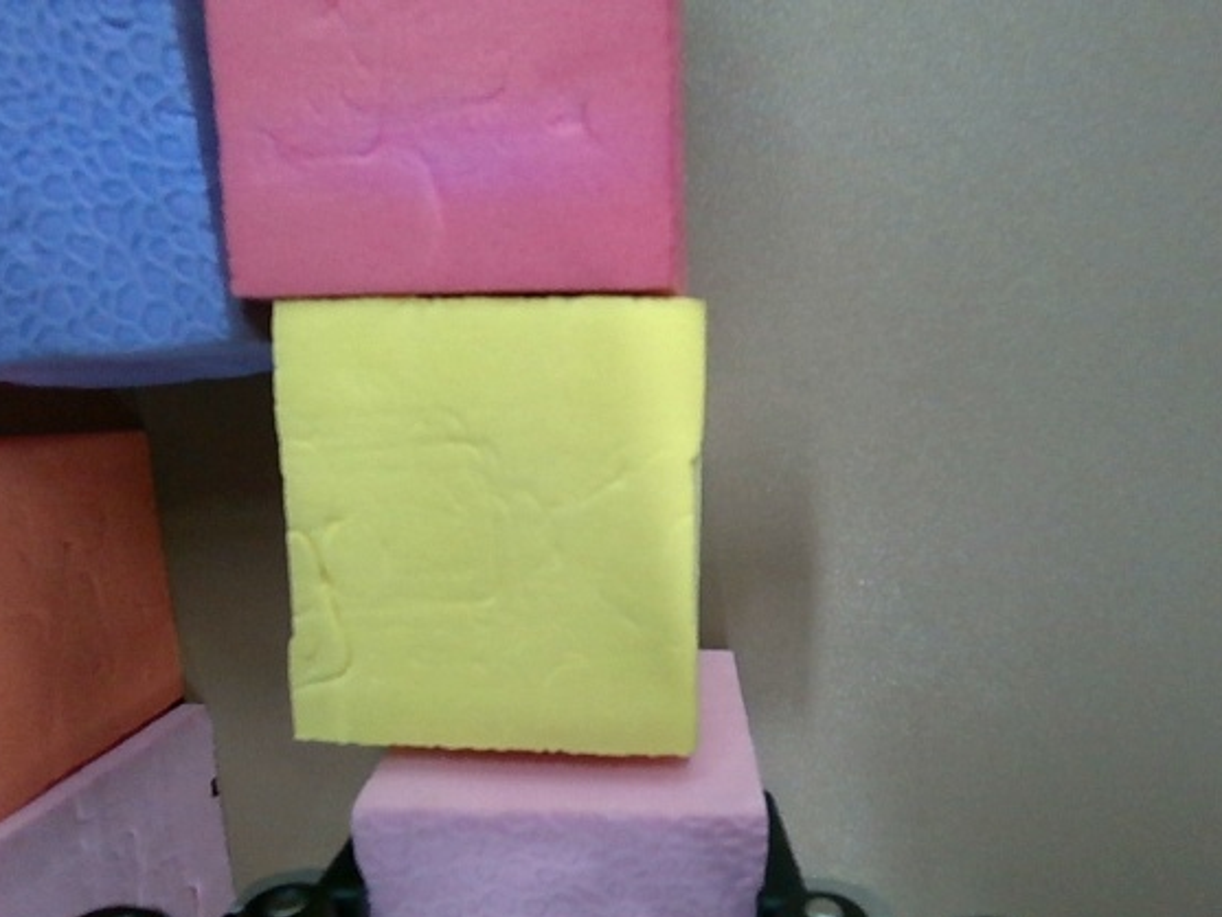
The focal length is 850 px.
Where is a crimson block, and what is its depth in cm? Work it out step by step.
Pixel: (453, 137)
Endpoints: (220, 150), (681, 143)
Size in the image = sqrt((681 - 220)**2 + (150 - 143)**2) = 461 px
Real size ~ 5.8 cm
Distance from the camera = focal length * real size / size in the image = 850 * 5.8 / 461 = 10.7 cm
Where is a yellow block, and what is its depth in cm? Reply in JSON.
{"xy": [496, 525], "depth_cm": 11.3}
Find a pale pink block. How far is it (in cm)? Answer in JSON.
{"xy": [562, 889], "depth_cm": 12.4}
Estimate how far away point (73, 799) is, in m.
0.14
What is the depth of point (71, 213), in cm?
10.8
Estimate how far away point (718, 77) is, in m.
0.16
